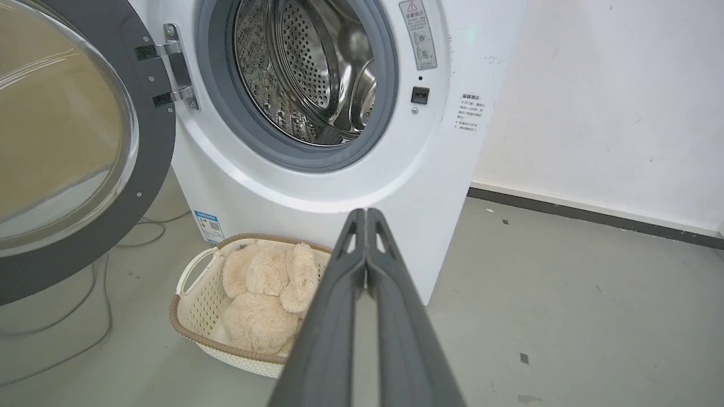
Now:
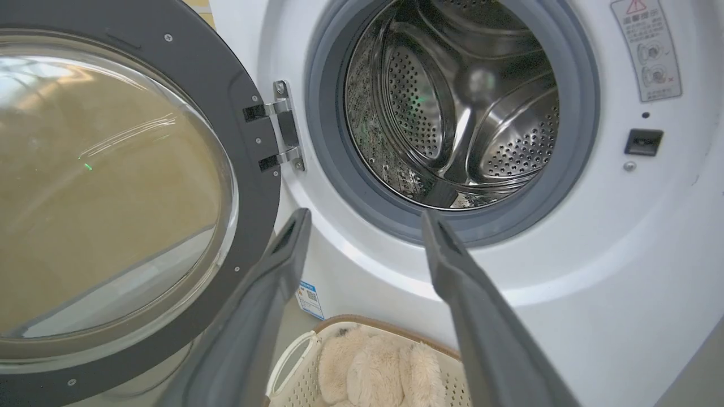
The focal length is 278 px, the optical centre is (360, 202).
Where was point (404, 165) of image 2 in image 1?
[298, 113]
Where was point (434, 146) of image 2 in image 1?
[325, 96]
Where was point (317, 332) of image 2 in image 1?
[219, 248]
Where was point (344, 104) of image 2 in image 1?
[233, 51]
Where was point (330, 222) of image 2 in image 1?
[226, 156]
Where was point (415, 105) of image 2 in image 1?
[307, 57]
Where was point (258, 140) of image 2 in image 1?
[151, 78]
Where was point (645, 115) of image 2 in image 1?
[420, 78]
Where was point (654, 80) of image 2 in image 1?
[423, 56]
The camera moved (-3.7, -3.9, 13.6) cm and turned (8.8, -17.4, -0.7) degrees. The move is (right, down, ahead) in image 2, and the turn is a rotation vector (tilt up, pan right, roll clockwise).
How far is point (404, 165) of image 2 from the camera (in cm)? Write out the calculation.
Match in image 1: (298, 113)
Lens distortion: small
Corrected for the turn = (298, 113) rotated by (-8.8, 17.4, 0.7) degrees = (385, 160)
Parallax in x = 385 - 404 = -19 px
Pixels from centre = 385 - 360 = 25 px
Depth = (focal length * move right - pixels from centre * move ahead) / parallax = (278 * (-3.7) - 25 * 13.6) / (-19) = (-1028.6 - 340) / (-19) = -1368.6 / (-19) = 72.0 cm
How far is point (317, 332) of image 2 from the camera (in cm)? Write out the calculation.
Match in image 1: (219, 248)
Lens distortion: small
Corrected for the turn = (219, 248) rotated by (-8.8, 17.4, 0.7) degrees = (310, 286)
Parallax in y = 286 - 332 = -46 px
Pixels from centre = 286 - 202 = 84 px
Depth = (focal length * move down - pixels from centre * move ahead) / parallax = (278 * (-3.9) - 84 * 13.6) / (-46) = (-1084.2 - 1142.4) / (-46) = -2226.6 / (-46) = 48.4 cm
